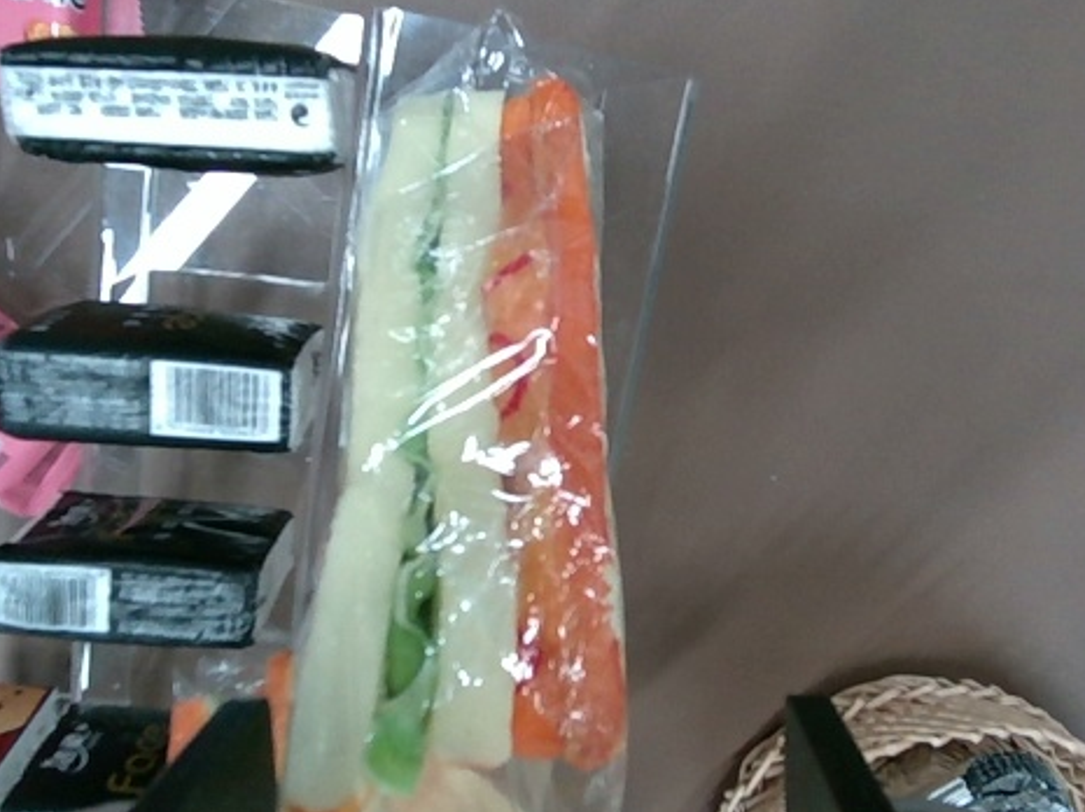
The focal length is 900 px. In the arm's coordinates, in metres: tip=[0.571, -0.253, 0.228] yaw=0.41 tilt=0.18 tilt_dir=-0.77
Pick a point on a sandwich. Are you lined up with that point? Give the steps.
Sandwich: at (472, 449)
Going straight down, the gripper lands at: (536, 664)
Offset right in the image ≈ -0.010 m
Offset up in the image ≈ 0.036 m
Image right, in the arm's axes = (cos(yaw), sin(yaw)) = (cos(0.41), sin(0.41)) = (0.917, 0.399)
Image up, in the arm's axes = (-sin(yaw), cos(yaw)) = (-0.399, 0.917)
Move = offset right × image right + offset up × image up = -0.010 × (0.917, 0.399) + 0.036 × (-0.399, 0.917) = (-0.024, 0.029) m
Target = tip + move = (0.571, -0.253) + (-0.024, 0.029) = (0.547, -0.224) m
Distance to move = √((-0.024)² + 0.029²) = 0.038 m
Lined up (within 0.02 m)? 0.038 ≥ 0.02, so no
